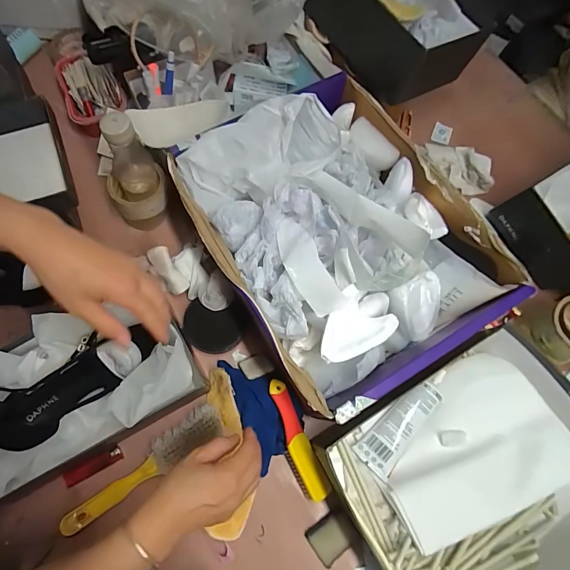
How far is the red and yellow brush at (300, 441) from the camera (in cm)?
47.8
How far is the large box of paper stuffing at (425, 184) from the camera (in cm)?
49.4
